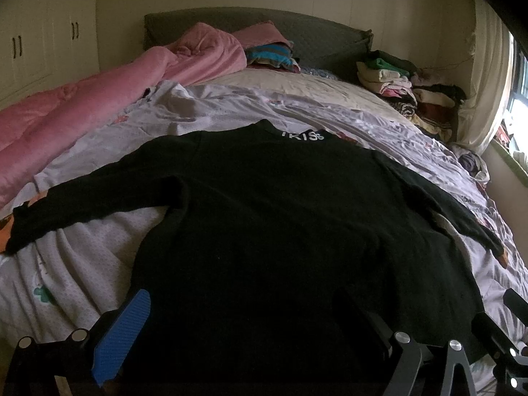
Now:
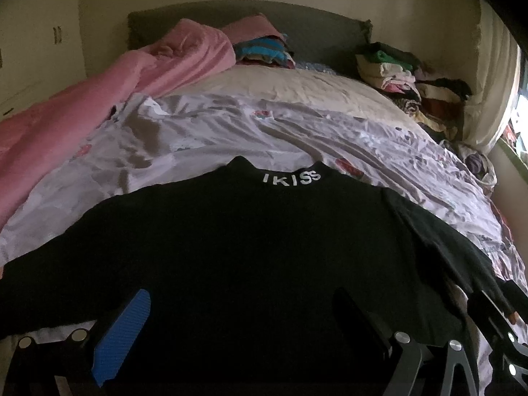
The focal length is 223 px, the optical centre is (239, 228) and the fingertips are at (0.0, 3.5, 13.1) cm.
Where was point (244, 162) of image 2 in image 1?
[268, 123]
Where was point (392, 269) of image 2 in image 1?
[384, 195]
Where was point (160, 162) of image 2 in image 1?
[201, 120]
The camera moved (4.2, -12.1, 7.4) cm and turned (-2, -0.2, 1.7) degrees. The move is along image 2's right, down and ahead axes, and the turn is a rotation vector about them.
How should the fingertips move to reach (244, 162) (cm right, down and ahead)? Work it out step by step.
Match in image 1: (268, 123)
Lens distortion: too large to triangulate
Depth ≈ 31.0 cm
Right of the camera ≈ 0.8 cm
Down from the camera ≈ -9.5 cm
From the fingertips = (right, down, depth) - fingertips = (0.8, -9.5, 31.0) - (0.0, 3.5, 13.1) = (0.8, -13.0, 17.9) cm
If I closed now, would that point be between the fingertips? no
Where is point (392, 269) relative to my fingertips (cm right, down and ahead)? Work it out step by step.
Match in image 1: (384, 195)
Lens distortion: too large to triangulate
Depth ≈ 21.8 cm
Right of the camera ≈ 18.4 cm
Down from the camera ≈ 4.9 cm
From the fingertips = (right, down, depth) - fingertips = (18.4, 4.9, 21.8) - (0.0, 3.5, 13.1) = (18.4, 1.4, 8.7) cm
If I closed now, would that point be between the fingertips? no
